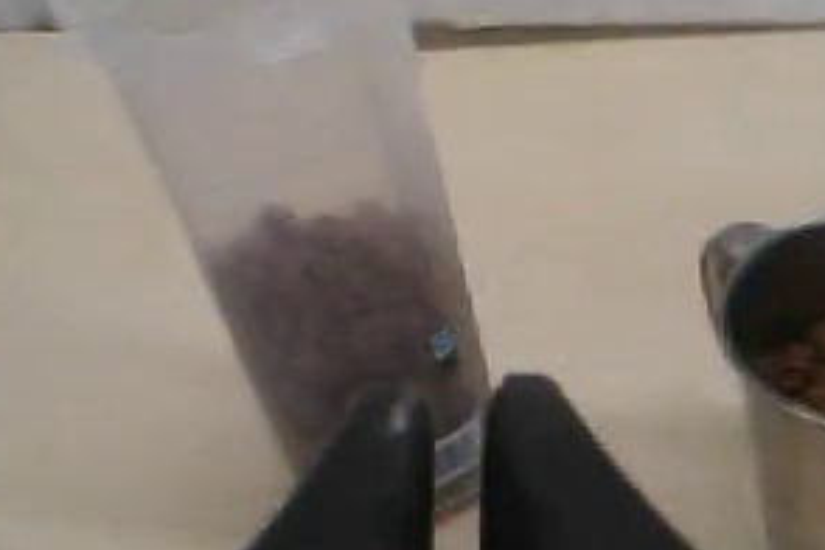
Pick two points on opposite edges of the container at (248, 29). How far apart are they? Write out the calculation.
True size ≈ 6.6 cm
Edge pixels: (203, 270), (434, 154)
Size in the image = √((434 − 203)² + (270 − 154)²) = 258 px
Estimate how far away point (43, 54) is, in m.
0.785
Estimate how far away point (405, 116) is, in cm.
34.8
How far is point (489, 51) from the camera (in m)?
0.655
